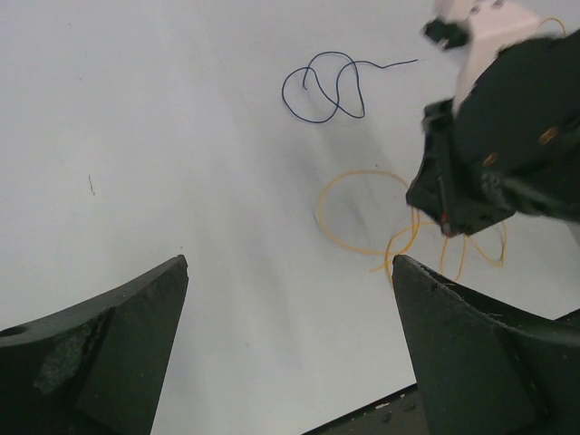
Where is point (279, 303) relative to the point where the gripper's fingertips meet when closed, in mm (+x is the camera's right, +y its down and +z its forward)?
(-12, 70, 225)

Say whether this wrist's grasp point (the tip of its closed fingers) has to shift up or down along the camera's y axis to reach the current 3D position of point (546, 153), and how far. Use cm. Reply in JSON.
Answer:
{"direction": "up", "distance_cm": 5.1}

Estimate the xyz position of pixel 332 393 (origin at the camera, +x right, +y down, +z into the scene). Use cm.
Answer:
(3.9, 17.4, 35.3)

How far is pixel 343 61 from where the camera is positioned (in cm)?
49.6

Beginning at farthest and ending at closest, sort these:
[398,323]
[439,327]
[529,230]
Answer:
[529,230], [398,323], [439,327]

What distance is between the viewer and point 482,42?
21.3cm

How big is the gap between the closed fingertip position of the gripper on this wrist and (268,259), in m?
0.241

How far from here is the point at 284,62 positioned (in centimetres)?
47.9

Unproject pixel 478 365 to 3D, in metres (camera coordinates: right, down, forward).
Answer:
(0.043, 0.034, 0.081)

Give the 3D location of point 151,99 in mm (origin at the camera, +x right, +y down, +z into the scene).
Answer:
(-172, -148, 429)

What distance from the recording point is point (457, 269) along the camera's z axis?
1.375ft

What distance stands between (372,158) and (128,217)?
0.297 metres

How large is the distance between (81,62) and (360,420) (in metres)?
0.518

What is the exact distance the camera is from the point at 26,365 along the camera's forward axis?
6.0 centimetres

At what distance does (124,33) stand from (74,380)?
19.71 inches

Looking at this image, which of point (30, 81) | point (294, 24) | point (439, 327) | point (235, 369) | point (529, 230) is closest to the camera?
point (439, 327)

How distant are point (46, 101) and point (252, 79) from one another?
0.244 metres

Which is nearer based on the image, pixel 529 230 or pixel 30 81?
pixel 30 81

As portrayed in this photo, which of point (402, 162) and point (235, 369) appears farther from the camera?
point (402, 162)

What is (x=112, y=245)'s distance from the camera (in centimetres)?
36.7

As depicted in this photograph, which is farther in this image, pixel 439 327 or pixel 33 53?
pixel 33 53

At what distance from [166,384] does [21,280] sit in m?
0.175

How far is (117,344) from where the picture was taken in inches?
3.56

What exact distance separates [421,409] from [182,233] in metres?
0.309

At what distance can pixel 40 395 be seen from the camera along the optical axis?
0.063 metres

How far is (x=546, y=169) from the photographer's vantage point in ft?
0.581

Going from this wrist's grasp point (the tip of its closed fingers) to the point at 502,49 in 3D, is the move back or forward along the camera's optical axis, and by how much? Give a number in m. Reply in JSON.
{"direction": "forward", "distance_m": 0.050}
